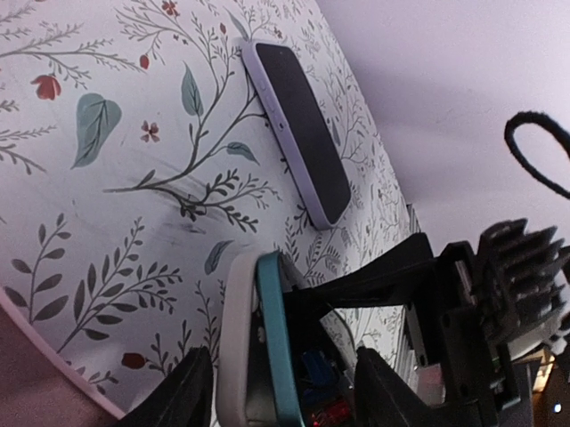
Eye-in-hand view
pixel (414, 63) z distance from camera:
45.3 cm.
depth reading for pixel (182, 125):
13.7 cm.
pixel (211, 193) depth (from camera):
14.5 cm.
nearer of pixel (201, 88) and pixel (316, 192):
Pixel (201, 88).
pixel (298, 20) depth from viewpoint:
31.5 cm.
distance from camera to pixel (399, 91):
49.2 cm.
